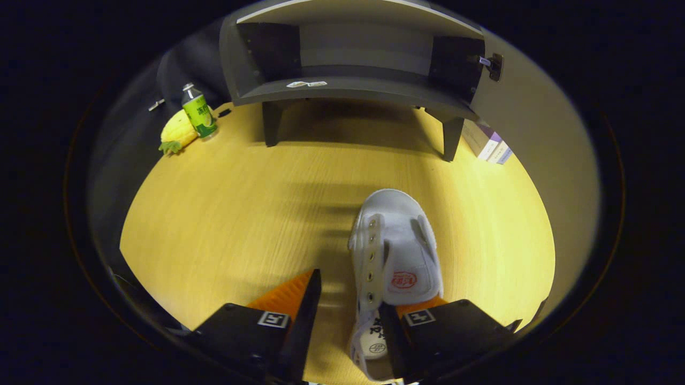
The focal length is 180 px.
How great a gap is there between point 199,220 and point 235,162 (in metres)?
0.148

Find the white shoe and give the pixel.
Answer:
[396,251]

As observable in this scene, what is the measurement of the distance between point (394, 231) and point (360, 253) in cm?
3.7

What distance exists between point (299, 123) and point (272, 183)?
0.194 m

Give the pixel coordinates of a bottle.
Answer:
(198, 112)

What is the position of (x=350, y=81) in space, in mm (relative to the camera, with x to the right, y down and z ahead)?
(5, -207, 209)

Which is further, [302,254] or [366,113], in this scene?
[366,113]

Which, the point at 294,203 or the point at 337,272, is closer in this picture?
the point at 337,272

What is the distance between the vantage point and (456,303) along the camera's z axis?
6.7cm

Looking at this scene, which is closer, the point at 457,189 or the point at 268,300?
the point at 268,300

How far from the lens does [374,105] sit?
41.1cm

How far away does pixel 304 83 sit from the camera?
0.202m

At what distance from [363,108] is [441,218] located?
359mm

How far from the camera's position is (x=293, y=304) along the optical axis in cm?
8.7

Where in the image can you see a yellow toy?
(176, 131)

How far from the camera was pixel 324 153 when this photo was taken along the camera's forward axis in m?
0.295

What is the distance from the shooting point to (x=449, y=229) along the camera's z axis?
21.3 cm

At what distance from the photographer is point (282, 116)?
0.378 meters

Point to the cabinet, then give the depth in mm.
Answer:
[354, 88], 182 mm

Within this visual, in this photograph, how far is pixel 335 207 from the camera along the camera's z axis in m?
0.237

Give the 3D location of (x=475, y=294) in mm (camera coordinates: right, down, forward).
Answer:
(179, 152, 157)
